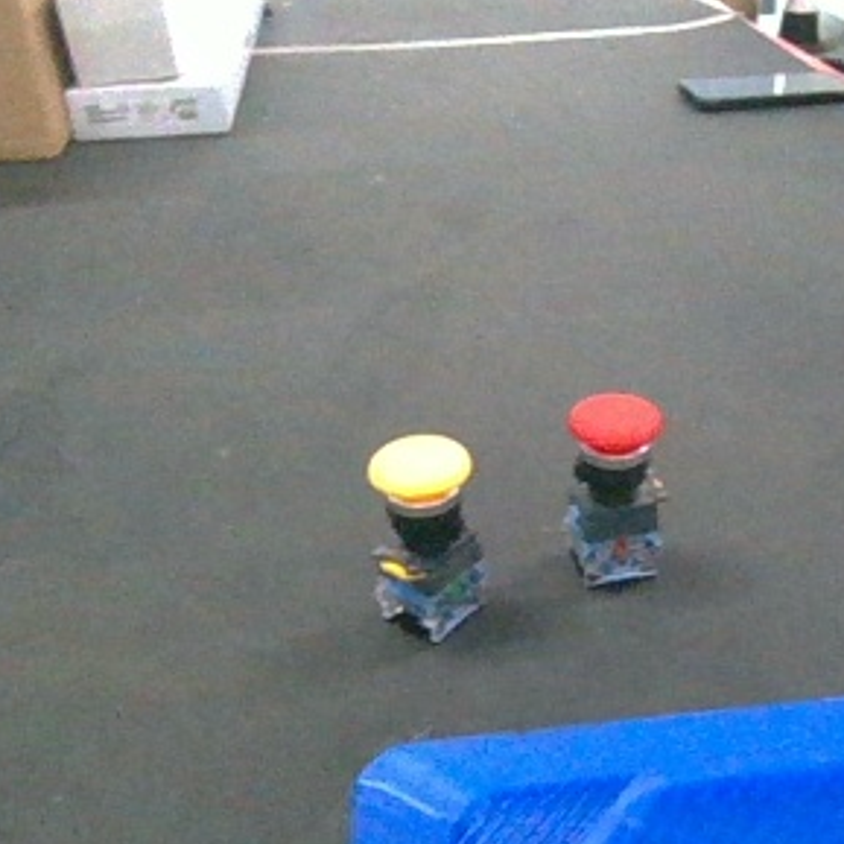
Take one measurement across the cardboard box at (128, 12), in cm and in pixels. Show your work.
Real span: about 9.9 cm
Endpoints: (60, 17), (180, 9)
Span in the image = sqrt((180 - 60)^2 + (17 - 9)^2) = 120 px
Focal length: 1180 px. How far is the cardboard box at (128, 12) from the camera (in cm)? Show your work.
Distance from the camera = focal length * real span / span in the image = 1180 * 9.9 / 120 = 97.3 cm
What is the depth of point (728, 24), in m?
1.45
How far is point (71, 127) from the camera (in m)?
1.04
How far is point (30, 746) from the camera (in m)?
0.44
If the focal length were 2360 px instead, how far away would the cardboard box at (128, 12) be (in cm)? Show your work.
Distance from the camera = focal length * real span / span in the image = 2360 * 9.9 / 120 = 194.7 cm
